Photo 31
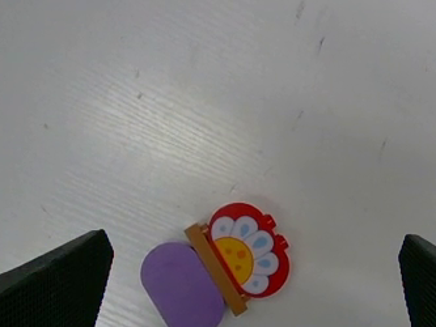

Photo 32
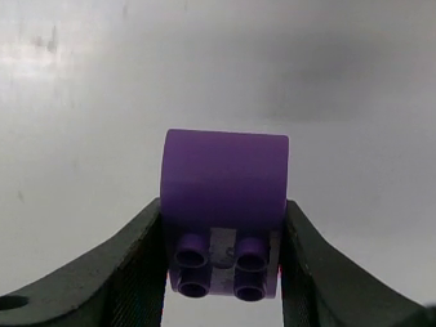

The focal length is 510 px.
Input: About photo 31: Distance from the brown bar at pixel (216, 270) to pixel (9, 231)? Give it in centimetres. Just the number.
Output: 14.2
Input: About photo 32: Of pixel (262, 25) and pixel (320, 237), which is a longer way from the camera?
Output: pixel (262, 25)
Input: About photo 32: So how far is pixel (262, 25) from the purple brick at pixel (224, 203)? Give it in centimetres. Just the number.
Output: 10.8
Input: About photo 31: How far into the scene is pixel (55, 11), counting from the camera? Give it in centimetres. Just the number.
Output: 36.8
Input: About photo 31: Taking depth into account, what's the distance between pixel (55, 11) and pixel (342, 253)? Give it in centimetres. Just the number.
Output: 26.0
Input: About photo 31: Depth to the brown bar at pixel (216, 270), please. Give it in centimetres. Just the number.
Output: 32.2
